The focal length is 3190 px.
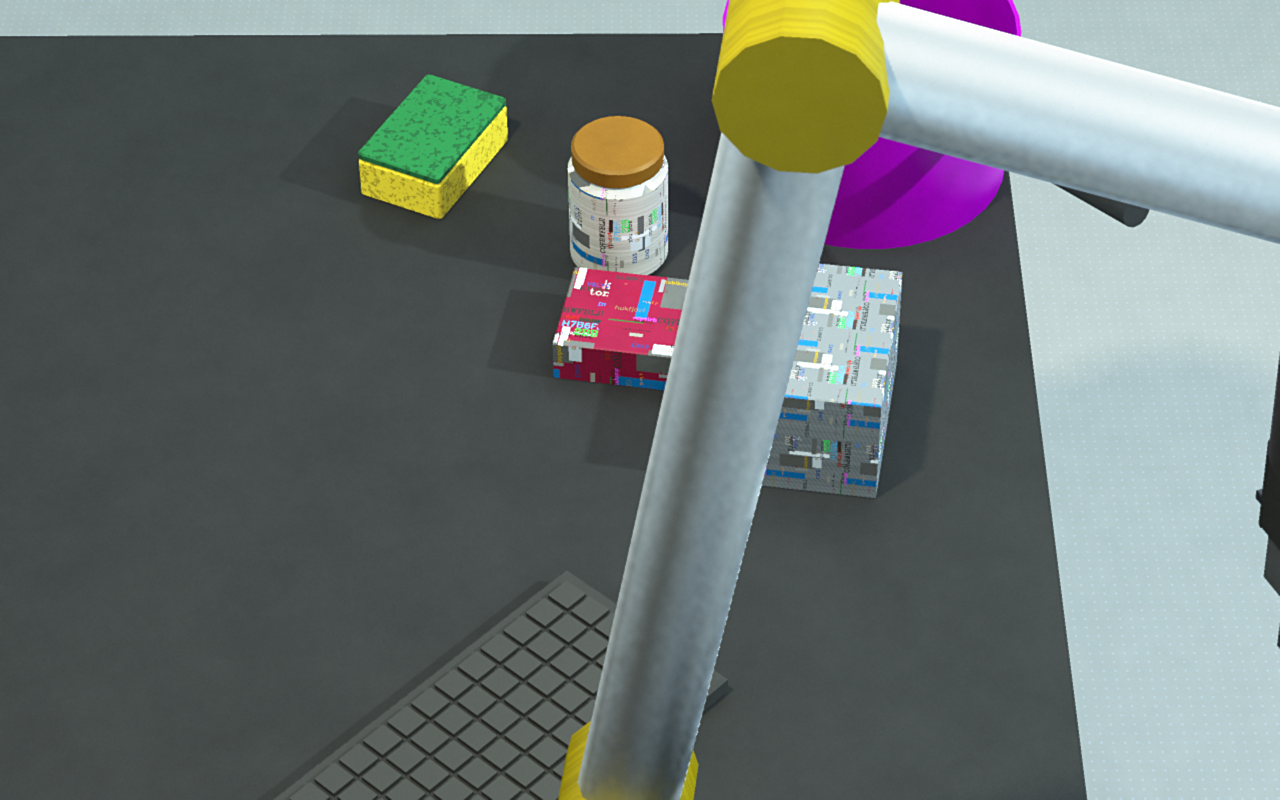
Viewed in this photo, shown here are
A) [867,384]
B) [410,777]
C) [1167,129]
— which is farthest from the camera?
[867,384]

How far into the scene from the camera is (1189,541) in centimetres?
305.0

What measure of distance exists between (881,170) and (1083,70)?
798 millimetres

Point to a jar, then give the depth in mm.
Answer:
(618, 196), 2066 mm

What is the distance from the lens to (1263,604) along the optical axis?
299.1 cm

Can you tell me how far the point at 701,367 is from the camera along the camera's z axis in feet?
4.620

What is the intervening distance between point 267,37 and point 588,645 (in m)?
0.655

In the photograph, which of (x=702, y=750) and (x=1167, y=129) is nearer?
(x=1167, y=129)

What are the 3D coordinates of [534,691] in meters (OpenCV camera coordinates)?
(-0.061, 0.169, 1.846)

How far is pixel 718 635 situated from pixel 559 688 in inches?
12.53

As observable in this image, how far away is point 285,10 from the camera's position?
3671mm

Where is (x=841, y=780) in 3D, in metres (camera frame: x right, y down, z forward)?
(0.115, 0.216, 1.814)

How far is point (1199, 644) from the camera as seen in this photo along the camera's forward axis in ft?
9.695

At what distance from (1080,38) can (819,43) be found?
2416 millimetres

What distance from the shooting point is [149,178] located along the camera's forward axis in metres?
2.206

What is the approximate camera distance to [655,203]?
6.835 feet

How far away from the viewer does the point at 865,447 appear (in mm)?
1947

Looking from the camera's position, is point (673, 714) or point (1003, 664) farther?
point (1003, 664)
